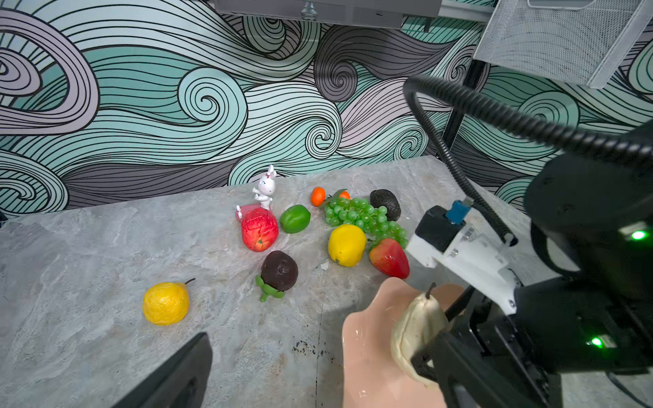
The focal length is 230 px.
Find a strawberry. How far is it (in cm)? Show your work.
Pixel: (388, 257)
Edges: (374, 246), (409, 271)
Span in pixels = √((409 − 374)² + (271 − 246)²) = 43 px
True span ≈ 7.5 cm
Depth = focal length × true span / span in pixels = 230 × 7.5 / 43 = 40.1 cm
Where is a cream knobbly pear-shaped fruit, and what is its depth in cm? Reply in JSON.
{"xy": [417, 328], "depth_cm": 23.6}
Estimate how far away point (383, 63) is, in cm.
61.1
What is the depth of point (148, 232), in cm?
45.5
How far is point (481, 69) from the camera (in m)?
0.694
